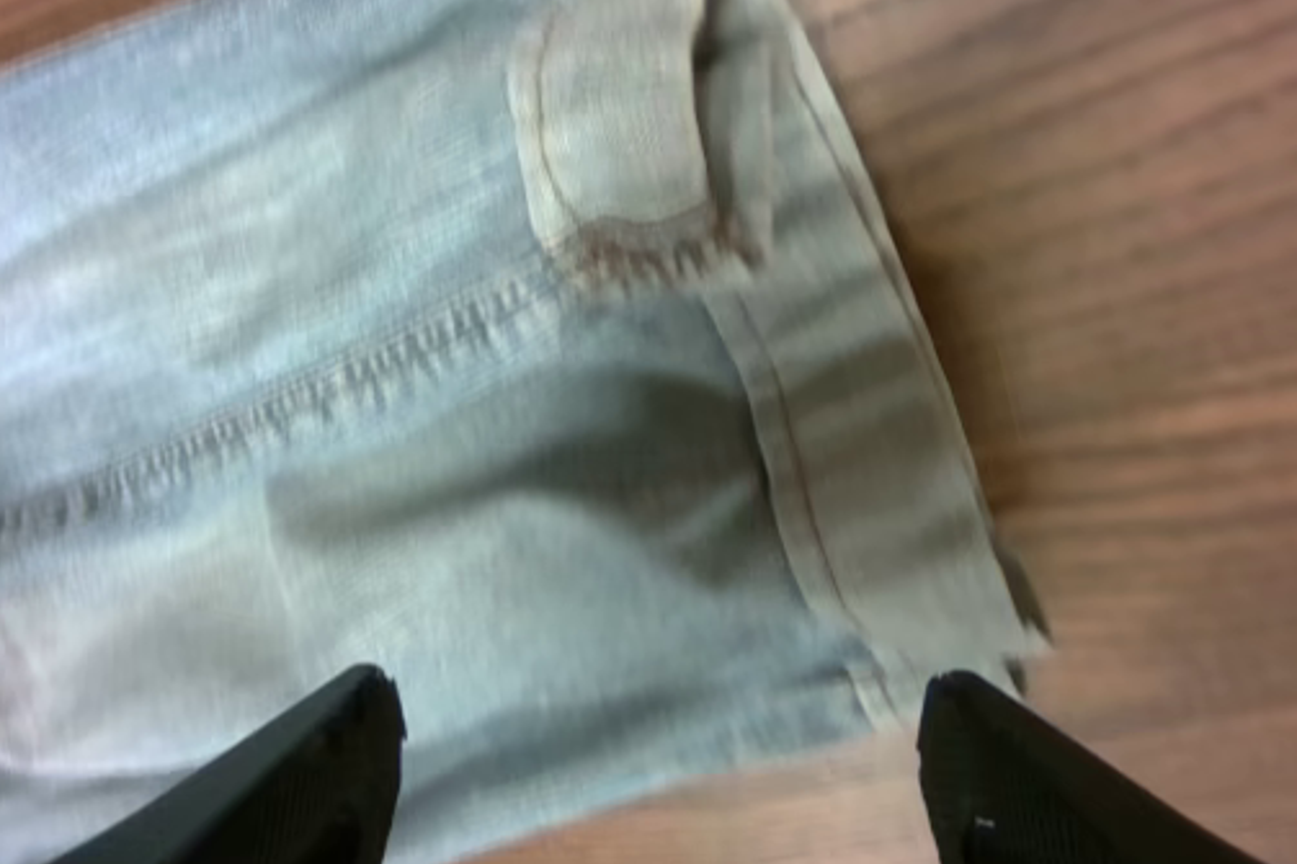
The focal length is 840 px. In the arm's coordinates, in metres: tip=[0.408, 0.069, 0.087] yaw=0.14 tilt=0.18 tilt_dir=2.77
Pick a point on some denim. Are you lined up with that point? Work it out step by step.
Denim: pixel (388, 357)
Going straight down, the gripper lands at: (728, 428)
Offset right in the image ≈ -0.077 m
Offset up in the image ≈ 0.013 m
Image right, in the arm's axes = (cos(yaw), sin(yaw)) = (cos(0.14), sin(0.14)) = (0.990, 0.140)
Image up, in the arm's axes = (-sin(yaw), cos(yaw)) = (-0.140, 0.990)
Move = offset right × image right + offset up × image up = -0.077 × (0.990, 0.140) + 0.013 × (-0.140, 0.990) = (-0.078, 0.002) m
Goal = tip + move = (0.408, 0.069) + (-0.078, 0.002) = (0.330, 0.071) m
Distance to move = √((-0.078)² + 0.002²) = 0.078 m
Lined up (within 0.02 m)? 0.078 ≥ 0.02, so no
